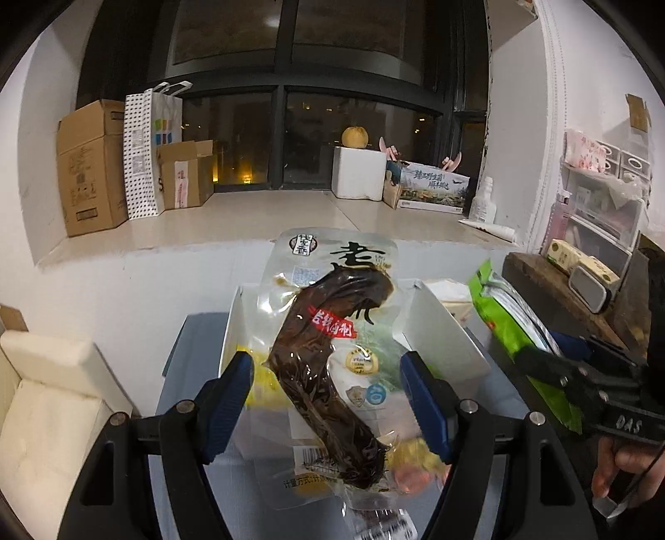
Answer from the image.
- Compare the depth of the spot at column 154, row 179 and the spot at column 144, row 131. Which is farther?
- The spot at column 154, row 179.
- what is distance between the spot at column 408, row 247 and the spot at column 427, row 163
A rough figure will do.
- Roughly 722 millimetres.
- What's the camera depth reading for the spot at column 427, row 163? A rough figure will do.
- Roughly 1011 millimetres.
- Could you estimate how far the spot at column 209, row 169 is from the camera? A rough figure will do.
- Roughly 761 millimetres.
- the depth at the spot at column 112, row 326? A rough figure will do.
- Roughly 485 millimetres.
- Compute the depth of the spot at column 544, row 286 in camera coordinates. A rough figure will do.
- Roughly 491 millimetres.
